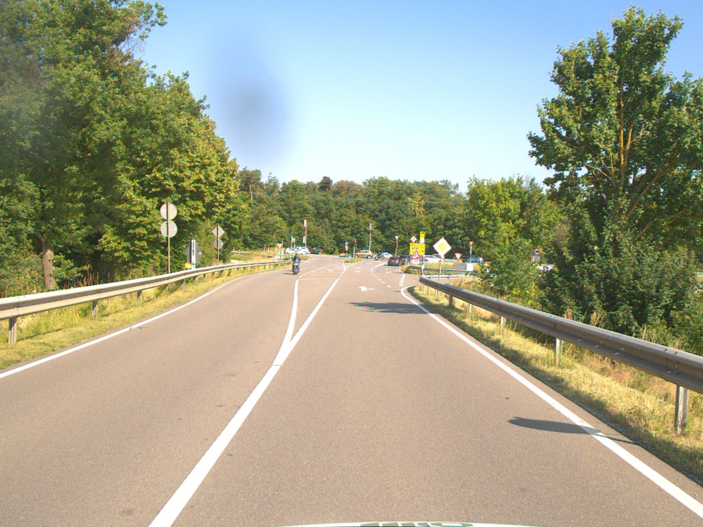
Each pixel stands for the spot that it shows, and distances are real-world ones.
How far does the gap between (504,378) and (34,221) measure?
1654 centimetres

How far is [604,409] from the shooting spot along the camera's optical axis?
736 centimetres

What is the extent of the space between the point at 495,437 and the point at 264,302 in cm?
1758

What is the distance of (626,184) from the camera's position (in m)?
18.6

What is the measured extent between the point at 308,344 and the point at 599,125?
27.9ft

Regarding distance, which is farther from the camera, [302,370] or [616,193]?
[616,193]

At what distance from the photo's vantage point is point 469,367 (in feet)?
33.4

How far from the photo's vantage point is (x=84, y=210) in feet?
79.6

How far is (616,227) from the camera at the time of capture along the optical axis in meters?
16.4

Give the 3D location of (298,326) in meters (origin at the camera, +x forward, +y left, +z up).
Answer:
(15.85, 1.18, -1.34)

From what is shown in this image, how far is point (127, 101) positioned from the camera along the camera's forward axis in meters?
20.4

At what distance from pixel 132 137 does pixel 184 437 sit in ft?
56.6

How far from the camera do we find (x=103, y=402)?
25.1 ft

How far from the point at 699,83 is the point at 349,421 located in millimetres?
12689

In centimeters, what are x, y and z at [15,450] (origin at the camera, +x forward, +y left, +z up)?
(577, 267, -142)

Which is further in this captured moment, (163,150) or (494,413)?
(163,150)

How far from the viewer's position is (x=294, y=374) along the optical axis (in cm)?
945

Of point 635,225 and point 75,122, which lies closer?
point 635,225

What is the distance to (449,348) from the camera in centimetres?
1235

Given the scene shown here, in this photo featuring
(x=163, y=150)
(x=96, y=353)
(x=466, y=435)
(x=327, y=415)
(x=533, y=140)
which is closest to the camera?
(x=466, y=435)

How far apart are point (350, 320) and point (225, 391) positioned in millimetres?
9206

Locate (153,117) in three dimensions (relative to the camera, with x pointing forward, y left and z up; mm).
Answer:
(19797, 5467, 3828)

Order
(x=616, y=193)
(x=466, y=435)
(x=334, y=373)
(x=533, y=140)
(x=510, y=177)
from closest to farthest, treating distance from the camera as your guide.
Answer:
(x=466, y=435) → (x=334, y=373) → (x=616, y=193) → (x=533, y=140) → (x=510, y=177)
